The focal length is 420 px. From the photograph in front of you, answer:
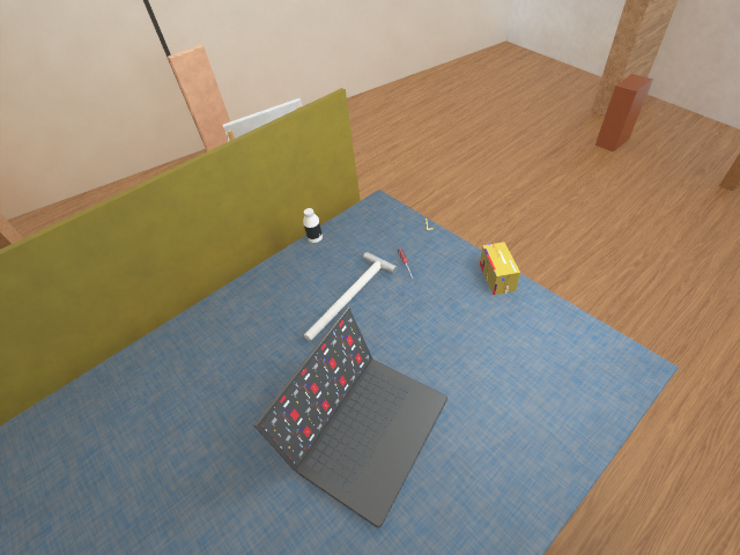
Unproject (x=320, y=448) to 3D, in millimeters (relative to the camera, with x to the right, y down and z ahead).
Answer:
(-106, 369, 913)

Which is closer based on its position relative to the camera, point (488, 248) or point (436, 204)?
point (488, 248)

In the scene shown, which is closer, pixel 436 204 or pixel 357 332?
pixel 357 332

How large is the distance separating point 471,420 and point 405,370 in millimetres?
191

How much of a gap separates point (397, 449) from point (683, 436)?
1.509 m

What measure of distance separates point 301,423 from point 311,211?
670mm

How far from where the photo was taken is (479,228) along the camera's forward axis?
2659 mm

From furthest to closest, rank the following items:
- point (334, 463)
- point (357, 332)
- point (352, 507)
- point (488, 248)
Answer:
point (488, 248) > point (357, 332) > point (334, 463) > point (352, 507)

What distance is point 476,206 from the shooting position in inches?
110.32

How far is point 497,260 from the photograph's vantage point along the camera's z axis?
114.1 centimetres

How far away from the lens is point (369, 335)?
111.1 cm

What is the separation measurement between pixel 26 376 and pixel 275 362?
0.705 metres

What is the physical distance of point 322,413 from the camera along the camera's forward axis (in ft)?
3.020

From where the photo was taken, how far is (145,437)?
0.978 meters

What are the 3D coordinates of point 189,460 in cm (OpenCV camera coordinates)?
(-40.0, 40.5, 93.3)

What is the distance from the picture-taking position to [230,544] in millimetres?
818

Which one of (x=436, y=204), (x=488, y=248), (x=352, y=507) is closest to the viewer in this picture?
(x=352, y=507)

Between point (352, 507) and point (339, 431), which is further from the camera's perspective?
point (339, 431)

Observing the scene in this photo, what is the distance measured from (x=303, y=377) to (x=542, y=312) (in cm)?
65.3

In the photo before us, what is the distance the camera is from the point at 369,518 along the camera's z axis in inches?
32.09

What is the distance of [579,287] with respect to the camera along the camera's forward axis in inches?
89.83

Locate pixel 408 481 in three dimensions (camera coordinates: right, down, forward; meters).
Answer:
(0.079, 0.418, 0.864)

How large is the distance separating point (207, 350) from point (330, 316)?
0.338 meters
